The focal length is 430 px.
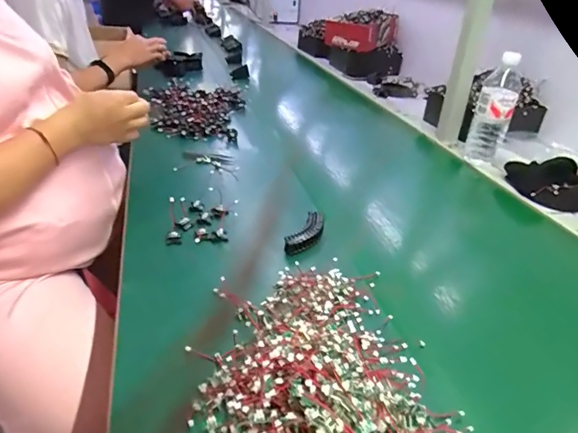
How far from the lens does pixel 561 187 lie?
79.9 centimetres

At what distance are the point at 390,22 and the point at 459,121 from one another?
0.821 metres

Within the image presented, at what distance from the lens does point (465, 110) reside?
1017 millimetres

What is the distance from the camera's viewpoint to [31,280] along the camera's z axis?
608 millimetres

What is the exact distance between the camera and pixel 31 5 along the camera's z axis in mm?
980

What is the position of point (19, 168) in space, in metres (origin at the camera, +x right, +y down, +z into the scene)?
(-0.337, -0.060, 0.536)

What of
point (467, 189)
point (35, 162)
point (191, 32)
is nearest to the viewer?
point (35, 162)

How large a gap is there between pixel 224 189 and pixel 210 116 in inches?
10.85

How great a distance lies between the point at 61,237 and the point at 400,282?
94.5cm

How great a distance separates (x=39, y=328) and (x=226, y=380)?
1.135 ft

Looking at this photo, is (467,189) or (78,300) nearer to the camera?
(78,300)

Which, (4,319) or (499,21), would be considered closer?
(4,319)

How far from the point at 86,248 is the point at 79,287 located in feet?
0.216

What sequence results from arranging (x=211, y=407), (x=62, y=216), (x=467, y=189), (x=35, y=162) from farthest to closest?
(x=467, y=189), (x=62, y=216), (x=35, y=162), (x=211, y=407)

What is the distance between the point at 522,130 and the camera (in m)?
1.128

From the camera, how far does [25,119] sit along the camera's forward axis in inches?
24.43

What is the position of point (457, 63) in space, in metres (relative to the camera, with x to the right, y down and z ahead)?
(0.389, -0.352, 0.989)

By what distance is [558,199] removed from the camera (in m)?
0.789

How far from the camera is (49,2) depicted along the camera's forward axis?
3.305ft

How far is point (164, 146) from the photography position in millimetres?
933

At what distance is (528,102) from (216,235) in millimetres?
921

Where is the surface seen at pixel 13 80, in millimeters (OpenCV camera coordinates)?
(-409, -202, 638)

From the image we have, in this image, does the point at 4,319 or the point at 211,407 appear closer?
the point at 211,407
